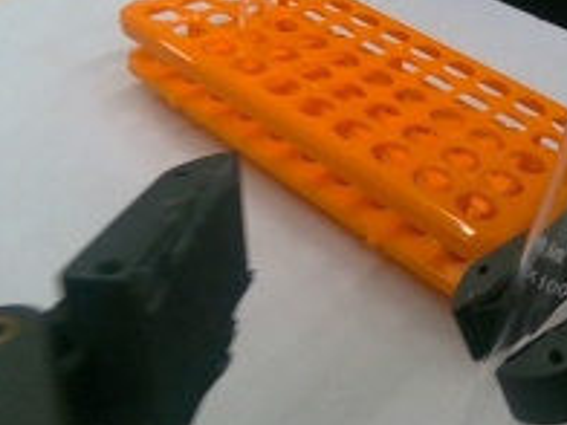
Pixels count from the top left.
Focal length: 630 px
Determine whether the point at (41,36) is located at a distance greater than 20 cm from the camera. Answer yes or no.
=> yes
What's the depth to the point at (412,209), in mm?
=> Looking through the camera, the point at (412,209) is about 252 mm away.
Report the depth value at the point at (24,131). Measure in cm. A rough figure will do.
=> Relative to the camera, the point at (24,131) sits at a depth of 35 cm.
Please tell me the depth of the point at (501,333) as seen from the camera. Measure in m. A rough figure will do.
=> In this image, the depth of the point at (501,333) is roughly 0.12 m.
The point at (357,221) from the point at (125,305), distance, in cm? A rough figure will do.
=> Taking depth into account, the point at (357,221) and the point at (125,305) are 21 cm apart.
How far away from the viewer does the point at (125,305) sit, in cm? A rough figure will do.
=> The camera sees the point at (125,305) at a depth of 7 cm.
